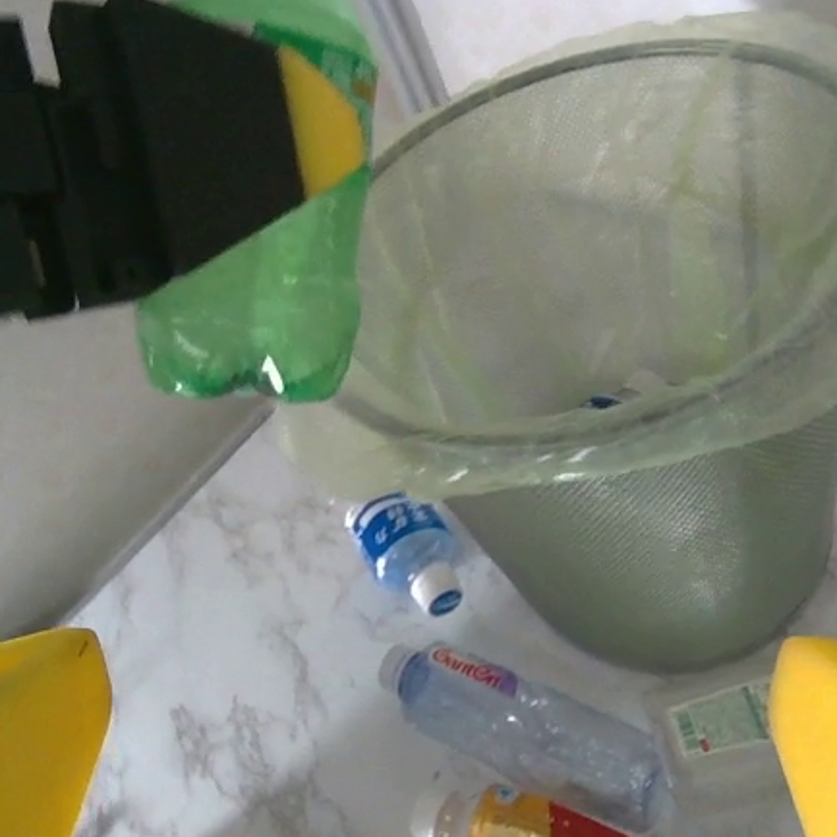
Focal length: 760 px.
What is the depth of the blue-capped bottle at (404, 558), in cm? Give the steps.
True size: about 6.2 cm
Opposite edges: (374, 575), (452, 532)
Size in the image = sqrt((452 - 374)^2 + (575 - 532)^2) = 89 px
Distance from the camera = focal length * true size / size in the image = 760 * 6.2 / 89 = 52.9 cm
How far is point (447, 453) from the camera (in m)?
0.269
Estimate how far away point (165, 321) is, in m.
0.205
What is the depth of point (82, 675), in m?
0.088
